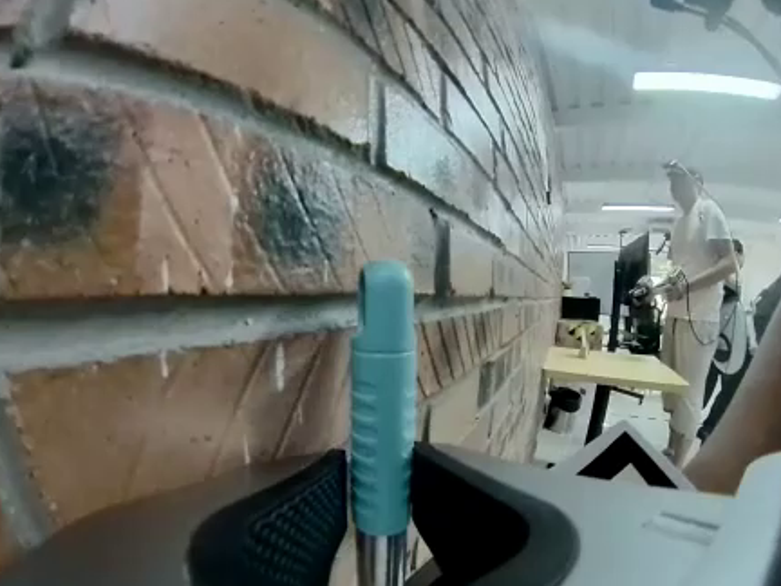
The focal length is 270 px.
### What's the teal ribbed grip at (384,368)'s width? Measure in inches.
Somewhere near 0.8 in.

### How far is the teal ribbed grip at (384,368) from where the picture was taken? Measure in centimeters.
Depth: 9.0 cm.

